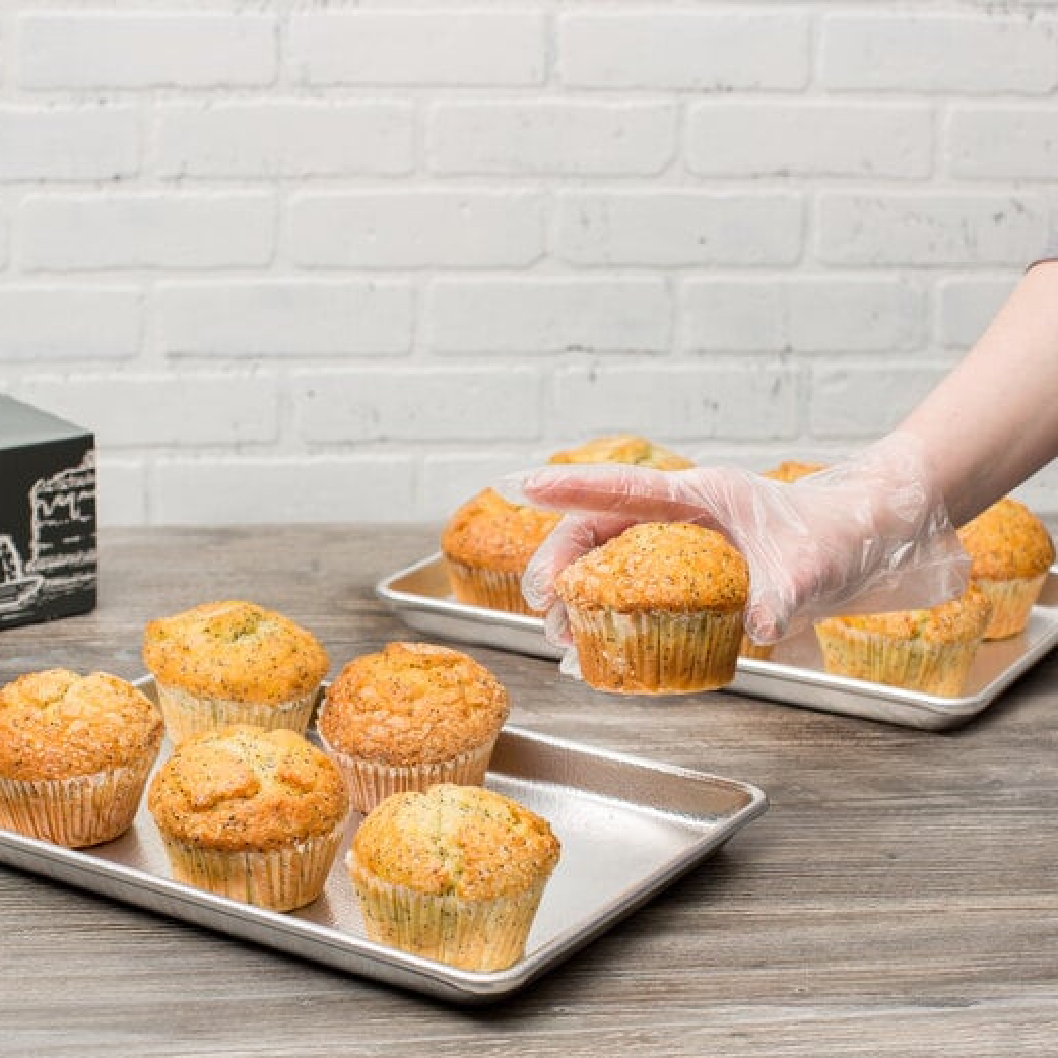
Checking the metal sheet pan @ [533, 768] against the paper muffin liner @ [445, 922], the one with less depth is the paper muffin liner.
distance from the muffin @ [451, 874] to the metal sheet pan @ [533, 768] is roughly 16.2 cm
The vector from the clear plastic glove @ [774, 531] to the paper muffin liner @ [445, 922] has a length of 24.1 cm.
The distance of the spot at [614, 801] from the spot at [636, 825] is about 1.8 cm.
